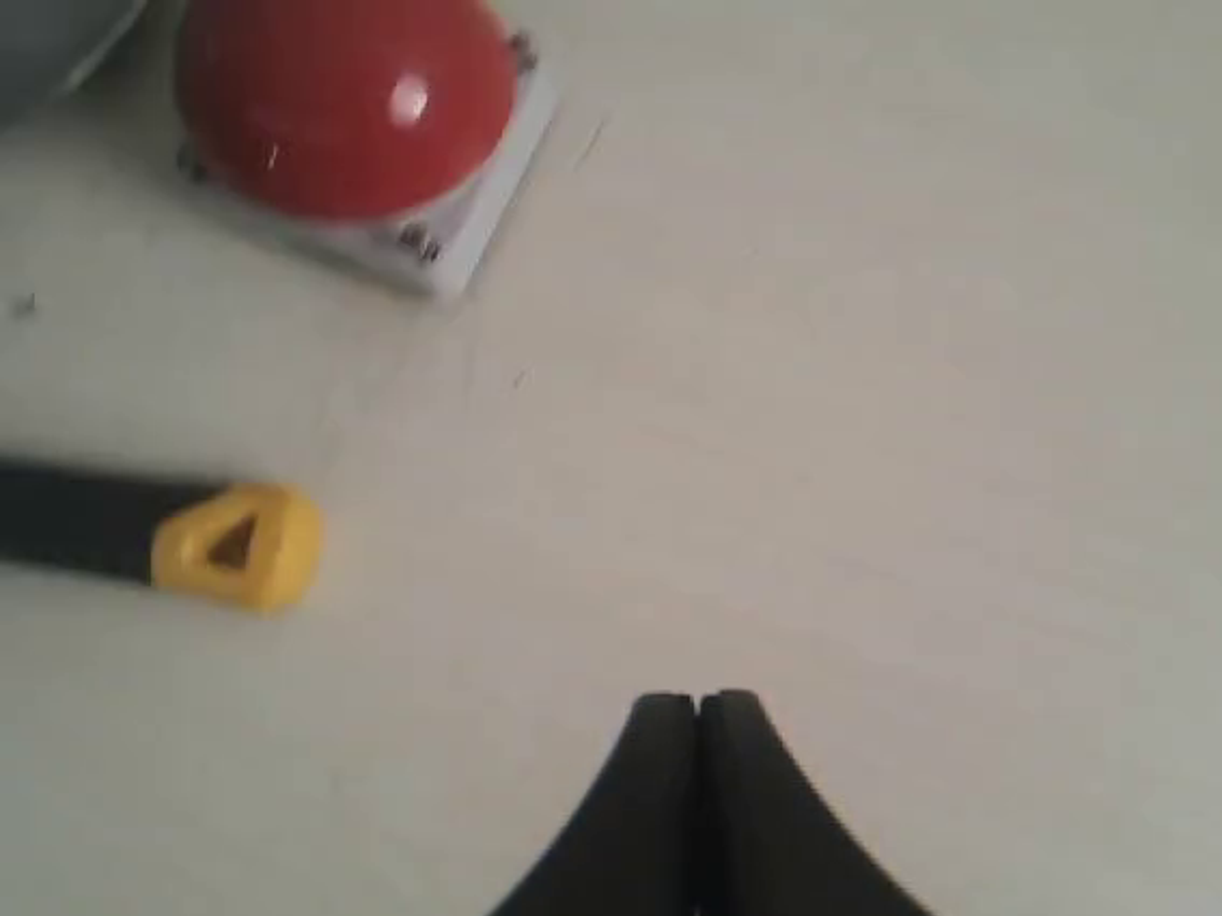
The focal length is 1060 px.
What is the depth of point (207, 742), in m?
0.29
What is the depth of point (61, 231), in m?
0.32
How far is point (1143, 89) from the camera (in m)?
0.34
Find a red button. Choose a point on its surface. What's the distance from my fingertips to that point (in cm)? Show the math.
Where the fingertips would meet: pixel (699, 772), depth: about 12.0 cm
Red button: pixel (332, 108), depth: about 26.5 cm
Ahead = object depth - fingertip depth = 26.5 - 12.0 = 14.5 cm
Right of the fingertips: about -8.9 cm
Down from the fingertips: about -12.4 cm
Straight-line distance = sqrt(ahead^2 + right^2 + down^2) = sqrt(14.5^2 + (-8.9)^2 + (-12.4)^2) = 21.1 cm
